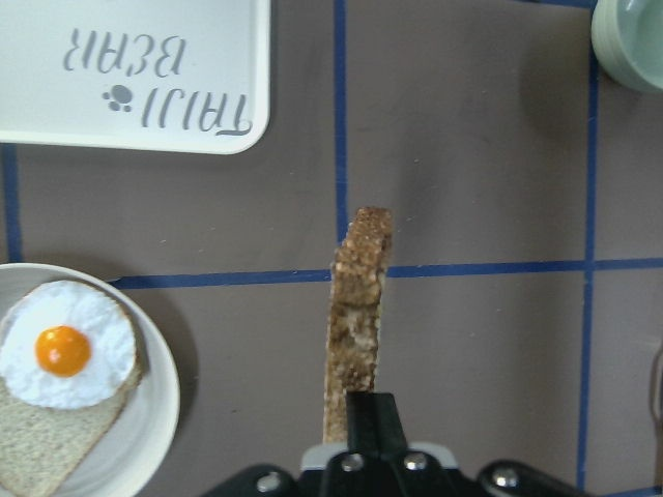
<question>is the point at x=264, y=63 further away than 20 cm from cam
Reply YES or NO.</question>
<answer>YES</answer>
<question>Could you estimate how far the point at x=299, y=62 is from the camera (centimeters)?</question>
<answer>37.9 cm</answer>
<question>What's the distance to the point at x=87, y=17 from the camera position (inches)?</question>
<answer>13.5 in</answer>
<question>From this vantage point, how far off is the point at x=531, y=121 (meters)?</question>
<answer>0.427 m</answer>
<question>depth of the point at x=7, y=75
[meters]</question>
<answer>0.336 m</answer>
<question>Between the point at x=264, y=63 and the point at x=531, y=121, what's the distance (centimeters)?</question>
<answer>23.7 cm</answer>
